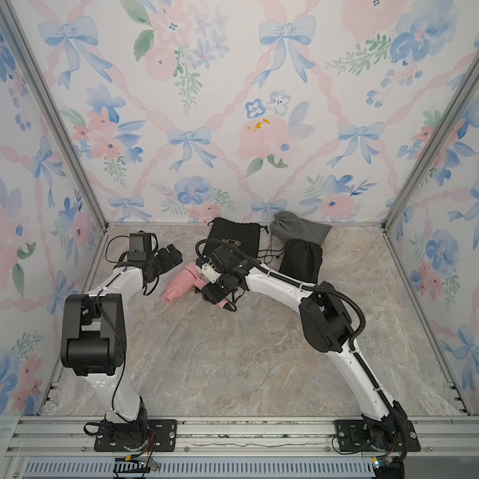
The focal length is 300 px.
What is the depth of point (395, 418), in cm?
64.4
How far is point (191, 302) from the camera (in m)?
1.002
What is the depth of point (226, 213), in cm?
122.1
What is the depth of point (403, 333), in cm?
93.7
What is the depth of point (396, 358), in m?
0.886
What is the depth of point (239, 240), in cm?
116.9
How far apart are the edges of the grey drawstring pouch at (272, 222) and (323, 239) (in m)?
0.207
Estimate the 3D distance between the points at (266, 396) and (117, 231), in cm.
83.8
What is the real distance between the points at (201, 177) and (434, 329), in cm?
95.9
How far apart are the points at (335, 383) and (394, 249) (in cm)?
65.1
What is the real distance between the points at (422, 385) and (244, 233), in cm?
75.0
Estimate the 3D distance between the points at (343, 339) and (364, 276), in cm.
50.5
